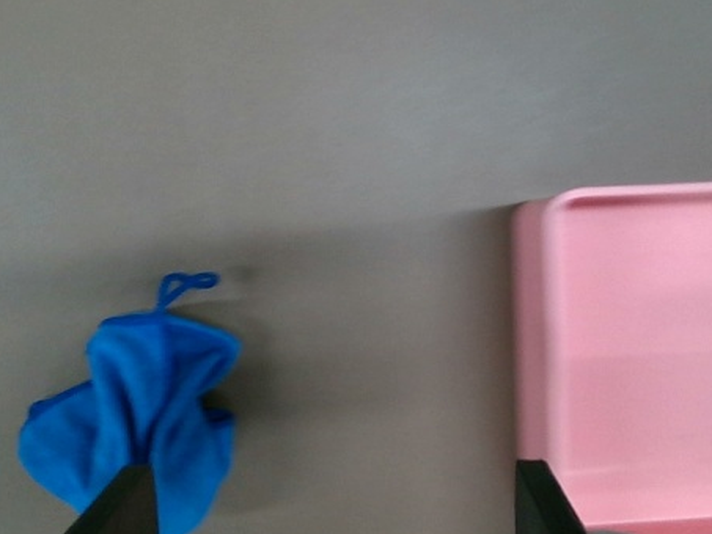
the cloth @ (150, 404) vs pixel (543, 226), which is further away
The cloth @ (150, 404)
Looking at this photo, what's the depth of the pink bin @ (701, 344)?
0.382m
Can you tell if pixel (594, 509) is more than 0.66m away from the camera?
No
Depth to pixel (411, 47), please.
0.361m
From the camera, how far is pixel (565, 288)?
0.379m
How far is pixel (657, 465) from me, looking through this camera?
0.394m
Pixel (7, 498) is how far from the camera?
0.406m
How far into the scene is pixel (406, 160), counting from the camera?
0.371m
